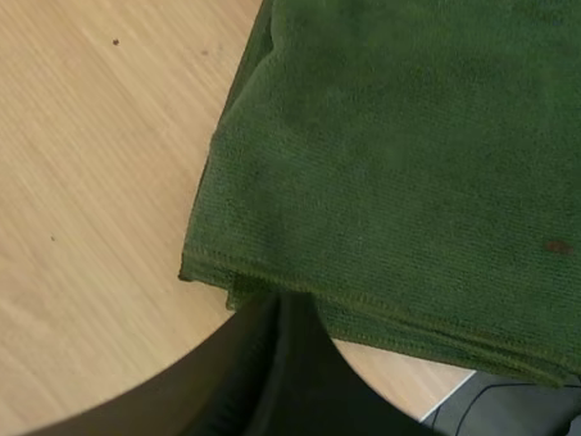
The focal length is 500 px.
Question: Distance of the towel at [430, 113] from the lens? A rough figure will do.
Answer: 25 cm

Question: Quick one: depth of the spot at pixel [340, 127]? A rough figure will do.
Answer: 25 cm

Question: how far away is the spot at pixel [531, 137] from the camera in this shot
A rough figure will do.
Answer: 25 cm

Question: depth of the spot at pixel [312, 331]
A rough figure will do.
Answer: 10 cm

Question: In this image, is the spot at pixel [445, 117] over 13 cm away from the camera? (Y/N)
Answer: Y

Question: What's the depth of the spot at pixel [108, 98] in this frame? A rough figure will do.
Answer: 28 cm

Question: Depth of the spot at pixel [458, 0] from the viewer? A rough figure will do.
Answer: 27 cm

